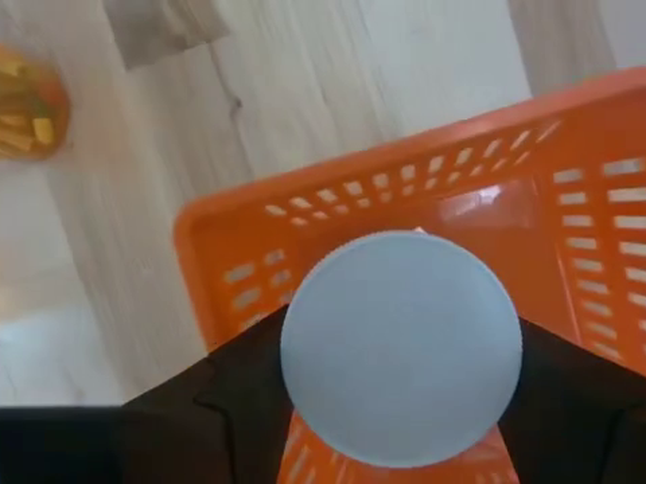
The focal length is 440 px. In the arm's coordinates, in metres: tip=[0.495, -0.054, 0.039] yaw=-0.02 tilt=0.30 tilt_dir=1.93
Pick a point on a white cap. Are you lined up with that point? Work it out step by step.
White cap: pixel (401, 346)
Spot straight below the gripper: (389, 318)
Error right in the picture ≈ 0.003 m
Error up in the picture ≈ 0.002 m
Picture right, in the arm's axes = (cos(yaw), sin(yaw)) = (cos(-0.02), sin(-0.02)) = (1.000, -0.020)
Picture up, in the arm's axes = (-sin(yaw), cos(yaw)) = (0.020, 1.000)
Move = error right × picture right + error up × picture up = 0.003 × (1.000, -0.020) + 0.002 × (0.020, 1.000) = (0.003, 0.002) m
Goal = tip + move = (0.495, -0.054) + (0.003, 0.002) = (0.498, -0.052) m
Distance to move = √(0.003² + 0.002²) = 0.004 m
Lined up (within 0.02 m)? 0.004 < 0.02, so yes
